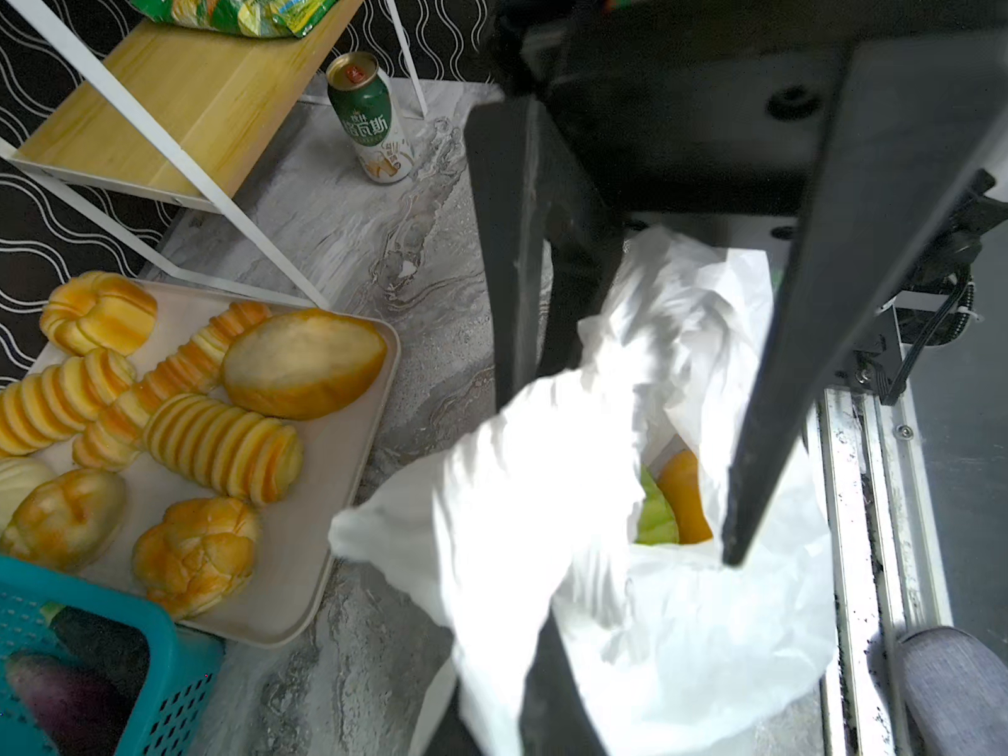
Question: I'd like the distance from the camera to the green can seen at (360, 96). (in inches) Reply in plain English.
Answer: Relative to the camera, the green can seen at (360, 96) sits at a depth of 16.6 in.

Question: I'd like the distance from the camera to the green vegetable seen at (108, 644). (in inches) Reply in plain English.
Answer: Relative to the camera, the green vegetable seen at (108, 644) sits at a depth of 12.1 in.

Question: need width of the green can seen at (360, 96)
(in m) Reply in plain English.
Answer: Measured across, the green can seen at (360, 96) comes to 0.058 m.

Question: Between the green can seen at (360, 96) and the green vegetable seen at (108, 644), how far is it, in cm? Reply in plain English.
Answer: Straight-line distance, the green vegetable seen at (108, 644) to the green can seen at (360, 96): 47.3 cm.

